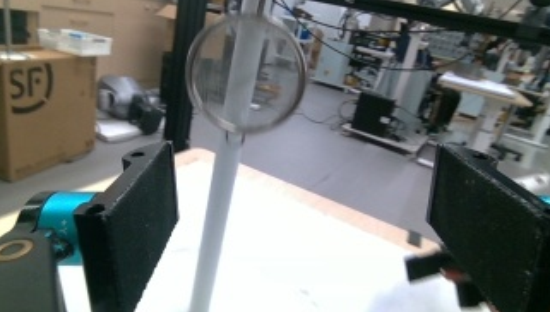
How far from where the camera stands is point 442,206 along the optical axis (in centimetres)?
9.9

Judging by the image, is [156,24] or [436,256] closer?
[436,256]

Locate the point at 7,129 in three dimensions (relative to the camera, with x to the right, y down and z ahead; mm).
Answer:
(-1077, -107, 1454)

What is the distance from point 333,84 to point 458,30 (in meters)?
4.078

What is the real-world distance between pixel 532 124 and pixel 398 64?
215.6 cm

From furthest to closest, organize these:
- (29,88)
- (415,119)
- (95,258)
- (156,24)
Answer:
(415,119)
(156,24)
(29,88)
(95,258)

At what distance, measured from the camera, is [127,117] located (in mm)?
2352

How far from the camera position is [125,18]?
2786 mm

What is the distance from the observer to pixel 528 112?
4.422 meters

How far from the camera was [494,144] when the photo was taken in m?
3.762

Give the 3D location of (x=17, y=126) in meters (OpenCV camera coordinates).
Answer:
(-1.064, -0.124, 1.495)

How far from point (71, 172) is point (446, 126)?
3382mm

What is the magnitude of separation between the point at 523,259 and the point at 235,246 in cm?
43.1

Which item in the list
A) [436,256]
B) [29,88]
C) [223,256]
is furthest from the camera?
[29,88]

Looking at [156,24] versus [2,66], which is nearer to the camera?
[2,66]

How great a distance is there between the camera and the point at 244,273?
0.412 metres

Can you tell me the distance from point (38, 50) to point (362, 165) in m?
2.137

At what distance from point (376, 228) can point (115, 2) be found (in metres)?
2.764

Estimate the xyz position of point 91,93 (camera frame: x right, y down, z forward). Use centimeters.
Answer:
(-92.9, -31.7, 184.3)

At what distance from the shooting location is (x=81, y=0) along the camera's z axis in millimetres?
2452

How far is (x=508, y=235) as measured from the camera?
2.94 inches

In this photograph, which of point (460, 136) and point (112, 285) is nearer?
point (112, 285)

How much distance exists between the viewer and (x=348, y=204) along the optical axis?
2135 mm
